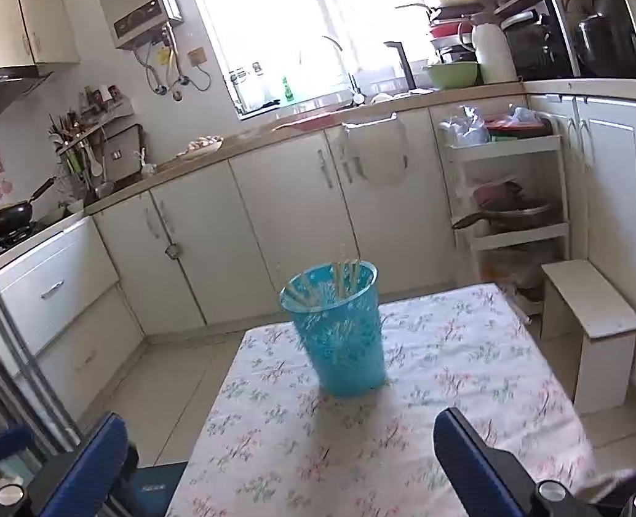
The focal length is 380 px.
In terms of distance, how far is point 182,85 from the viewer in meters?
1.751

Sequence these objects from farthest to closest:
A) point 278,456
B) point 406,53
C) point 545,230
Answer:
1. point 406,53
2. point 545,230
3. point 278,456

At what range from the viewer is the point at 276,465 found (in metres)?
0.418

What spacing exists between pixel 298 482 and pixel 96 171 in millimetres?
1989

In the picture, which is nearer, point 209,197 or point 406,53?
point 209,197

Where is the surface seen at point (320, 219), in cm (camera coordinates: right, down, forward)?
(1.1, -14.7, 140.6)

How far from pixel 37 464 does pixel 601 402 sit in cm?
127.3

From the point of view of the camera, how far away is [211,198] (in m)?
1.424

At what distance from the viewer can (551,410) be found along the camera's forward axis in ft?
1.195

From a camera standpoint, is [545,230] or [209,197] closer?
[545,230]

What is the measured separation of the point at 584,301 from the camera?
2.580 feet

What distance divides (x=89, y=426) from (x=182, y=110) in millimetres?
1600

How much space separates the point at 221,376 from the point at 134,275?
0.646m

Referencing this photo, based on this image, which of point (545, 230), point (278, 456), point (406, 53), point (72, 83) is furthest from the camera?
point (72, 83)

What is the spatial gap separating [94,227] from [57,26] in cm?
130.8

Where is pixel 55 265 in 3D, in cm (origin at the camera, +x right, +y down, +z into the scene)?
(-101.9, -0.3, 122.1)

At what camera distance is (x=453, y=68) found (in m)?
1.180

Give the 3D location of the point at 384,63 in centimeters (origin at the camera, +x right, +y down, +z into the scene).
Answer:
(33.7, -96.2, 165.9)

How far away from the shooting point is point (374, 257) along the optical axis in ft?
4.711

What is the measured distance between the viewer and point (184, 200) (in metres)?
1.434

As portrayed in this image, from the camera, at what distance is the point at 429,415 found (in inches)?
17.12

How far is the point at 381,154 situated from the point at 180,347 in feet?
4.139
